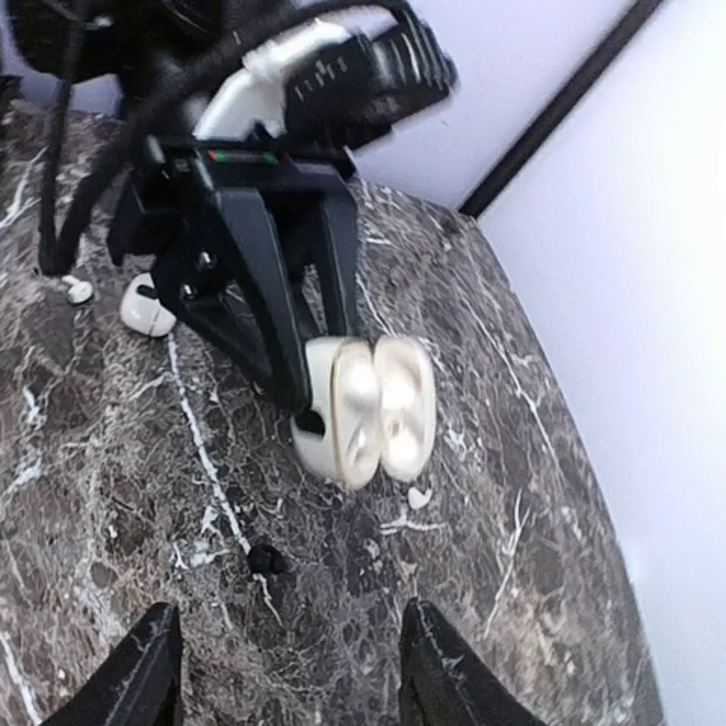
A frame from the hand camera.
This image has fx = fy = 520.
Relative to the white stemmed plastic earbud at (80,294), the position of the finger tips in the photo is lower.
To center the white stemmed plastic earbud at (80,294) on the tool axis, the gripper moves 16 centimeters left and 3 centimeters down.
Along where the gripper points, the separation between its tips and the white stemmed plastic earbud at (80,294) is 30 centimeters.
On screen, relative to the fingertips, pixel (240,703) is lower.
